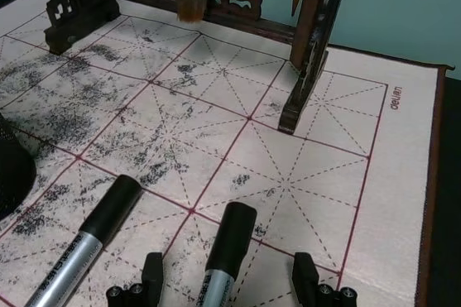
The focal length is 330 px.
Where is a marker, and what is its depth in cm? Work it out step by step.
Position in the image: (102, 225)
Edge pixels: (55, 265), (78, 281)
Span in pixels = √((78 − 55)² + (281 − 265)²) = 28 px
Real span ≈ 1.6 cm
Depth = focal length × real span ÷ span in pixels = 330 × 1.6 ÷ 28 = 18.9 cm
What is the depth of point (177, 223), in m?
0.217
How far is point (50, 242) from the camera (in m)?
0.207
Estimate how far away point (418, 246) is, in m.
0.202
